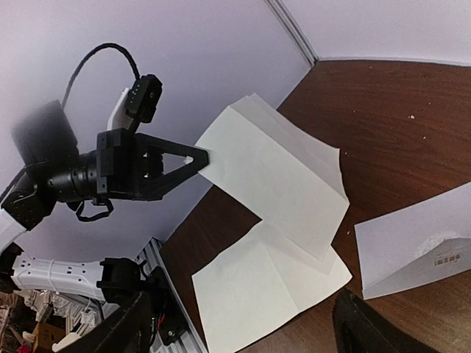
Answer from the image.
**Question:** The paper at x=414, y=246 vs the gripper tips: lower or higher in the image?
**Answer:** higher

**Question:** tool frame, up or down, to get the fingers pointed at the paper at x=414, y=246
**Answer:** down

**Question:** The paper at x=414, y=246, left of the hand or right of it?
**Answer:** right

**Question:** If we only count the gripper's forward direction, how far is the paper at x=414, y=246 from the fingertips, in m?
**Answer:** 0.133

